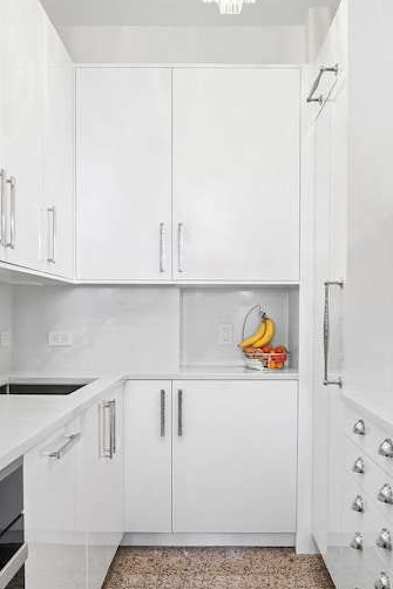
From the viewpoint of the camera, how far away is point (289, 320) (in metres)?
3.69

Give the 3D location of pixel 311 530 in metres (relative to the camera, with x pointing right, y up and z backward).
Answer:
(0.53, -1.09, -3.08)

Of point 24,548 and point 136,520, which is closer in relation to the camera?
point 24,548

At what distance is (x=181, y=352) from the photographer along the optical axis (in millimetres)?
3671

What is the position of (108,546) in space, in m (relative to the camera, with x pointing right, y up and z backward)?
(-0.35, -1.00, -2.67)

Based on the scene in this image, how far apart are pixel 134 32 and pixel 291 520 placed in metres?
2.65

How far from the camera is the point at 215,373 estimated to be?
3.19 metres

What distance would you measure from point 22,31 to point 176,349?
174 cm

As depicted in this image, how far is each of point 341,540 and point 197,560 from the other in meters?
0.88

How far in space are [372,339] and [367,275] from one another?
23cm

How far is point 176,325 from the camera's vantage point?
11.3ft

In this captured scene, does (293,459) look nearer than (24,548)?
No

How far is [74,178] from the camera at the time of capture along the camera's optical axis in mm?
3233

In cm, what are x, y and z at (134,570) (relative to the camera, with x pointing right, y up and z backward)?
(-27, -119, -289)

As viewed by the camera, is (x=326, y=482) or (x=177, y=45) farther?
(x=177, y=45)

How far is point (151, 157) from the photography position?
324 cm

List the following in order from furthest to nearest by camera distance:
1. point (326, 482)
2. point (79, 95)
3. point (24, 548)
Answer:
1. point (79, 95)
2. point (326, 482)
3. point (24, 548)

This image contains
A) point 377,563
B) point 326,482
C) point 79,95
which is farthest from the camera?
point 79,95

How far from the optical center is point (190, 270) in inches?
128

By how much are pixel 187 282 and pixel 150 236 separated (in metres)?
0.29

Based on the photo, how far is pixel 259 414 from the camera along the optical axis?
10.3 ft

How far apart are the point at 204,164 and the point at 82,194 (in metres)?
0.61

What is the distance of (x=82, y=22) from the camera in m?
3.55
